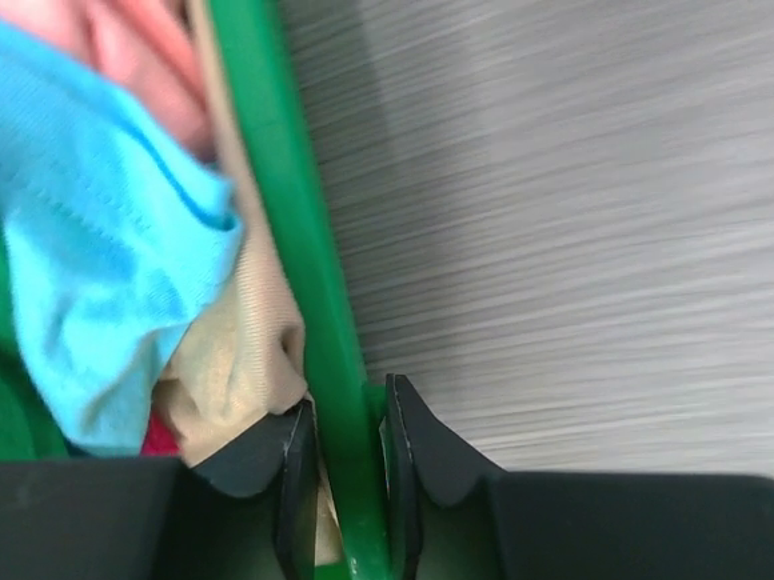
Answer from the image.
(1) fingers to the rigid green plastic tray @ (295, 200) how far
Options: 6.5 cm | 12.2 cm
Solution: 6.5 cm
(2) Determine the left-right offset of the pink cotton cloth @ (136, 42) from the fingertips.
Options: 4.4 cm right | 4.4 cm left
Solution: 4.4 cm left
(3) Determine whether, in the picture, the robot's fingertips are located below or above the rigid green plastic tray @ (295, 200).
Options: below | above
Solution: below
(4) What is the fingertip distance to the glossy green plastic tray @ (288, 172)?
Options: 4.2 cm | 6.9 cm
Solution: 6.9 cm
